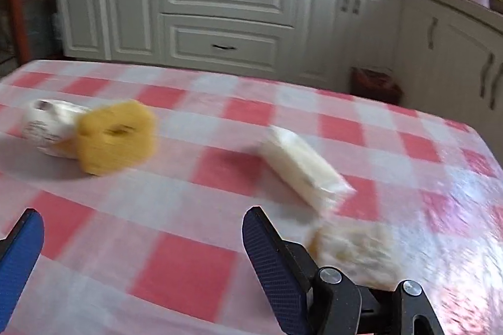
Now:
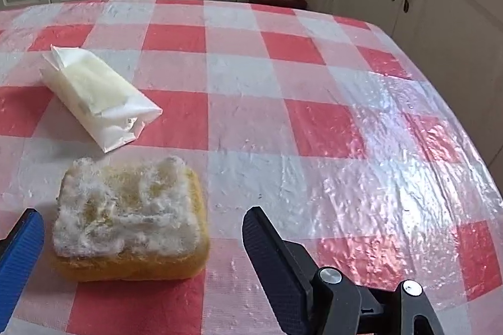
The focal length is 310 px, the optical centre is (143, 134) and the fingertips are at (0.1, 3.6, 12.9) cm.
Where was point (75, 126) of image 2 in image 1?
[291, 194]
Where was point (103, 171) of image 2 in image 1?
[342, 229]
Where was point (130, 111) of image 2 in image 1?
[342, 189]
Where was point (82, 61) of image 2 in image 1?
[295, 142]
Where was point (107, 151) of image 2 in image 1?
[322, 216]
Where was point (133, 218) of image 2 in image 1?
[367, 260]
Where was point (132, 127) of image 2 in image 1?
[336, 201]
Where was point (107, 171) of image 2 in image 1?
[341, 230]
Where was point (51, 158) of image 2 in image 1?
[280, 217]
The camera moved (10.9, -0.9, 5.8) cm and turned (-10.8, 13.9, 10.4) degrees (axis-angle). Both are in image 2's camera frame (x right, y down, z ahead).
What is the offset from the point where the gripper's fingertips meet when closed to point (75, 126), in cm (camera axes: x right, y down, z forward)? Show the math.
Same point in image 1: (291, 194)
Lens distortion: too large to triangulate
Depth by eye ≈ 20.1 cm
Right of the camera = (x - centre x) × depth / focal length = (75 - 143) × 20.1 / 310 = -4.4 cm
Down from the camera = (y - centre y) × depth / focal length = (126 - 134) × 20.1 / 310 = -0.5 cm
Offset = (right, down, depth) - fingertips = (-4.4, -0.5, 20.1) - (0.1, 3.6, 12.9) = (-4.5, -4.1, 7.2) cm
Between the fingers? no
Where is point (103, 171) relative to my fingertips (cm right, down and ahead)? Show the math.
Same point in image 1: (342, 229)
Lens distortion: too large to triangulate
Depth by eye ≈ 13.9 cm
Right of the camera = (x - centre x) × depth / focal length = (103 - 143) × 13.9 / 310 = -1.8 cm
Down from the camera = (y - centre y) × depth / focal length = (171 - 134) × 13.9 / 310 = 1.7 cm
Offset = (right, down, depth) - fingertips = (-1.8, 1.7, 13.9) - (0.1, 3.6, 12.9) = (-1.9, -1.9, 1.0) cm
Between the fingers? maybe
